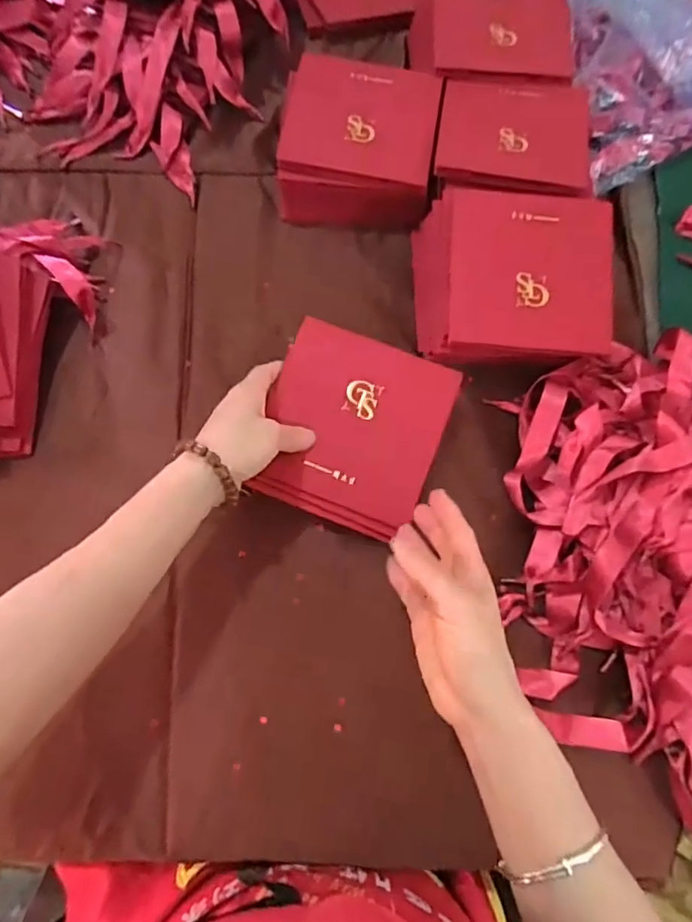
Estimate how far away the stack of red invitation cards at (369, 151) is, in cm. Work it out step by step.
Opposite edges: (358, 61), (358, 226)
Physical span ≈ 16.1 cm
Apparent span = 226 − 61 = 165 px
Focal length ≈ 560 px
Distance = focal length × physical span / apparent span = 560 × 16.1 / 165 = 54.6 cm
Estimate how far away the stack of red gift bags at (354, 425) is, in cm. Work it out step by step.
Opposite edges: (387, 344), (321, 519)
Physical span ≈ 14.8 cm
Apparent span = √((387 − 321)² + (519 − 344)²) = 187 px
Distance = focal length × physical span / apparent span = 560 × 14.8 / 187 = 44.3 cm
